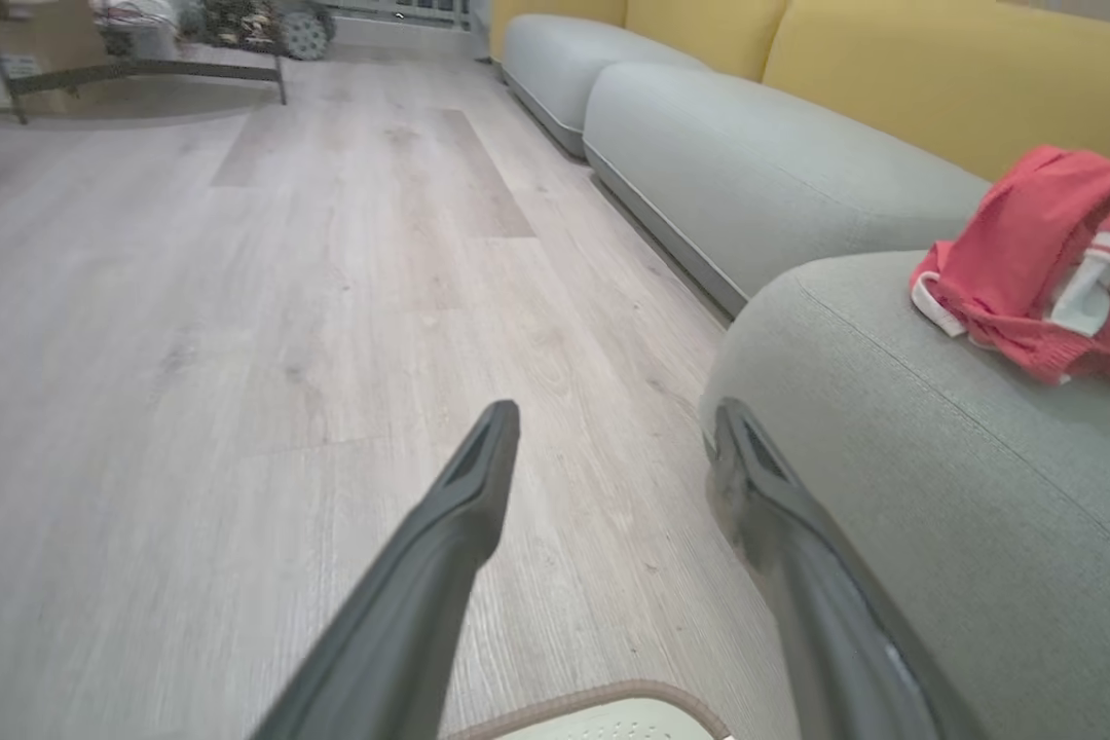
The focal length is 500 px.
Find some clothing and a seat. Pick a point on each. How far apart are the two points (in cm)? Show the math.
Clothing: at (1066, 267), depth ≈ 35.7 cm
Seat: at (953, 492), depth ≈ 36.8 cm
Difference in the image plane ≈ 18.5 cm
Depth difference = 36.8 − 35.7 = 1.1 cm
Straight-line distance = √(difference in the image plane² + depth difference²) = √(18.5² + 1.1²) = 18.5 cm
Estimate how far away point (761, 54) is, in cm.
176.6
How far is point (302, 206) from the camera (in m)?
1.21
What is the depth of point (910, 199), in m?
0.81
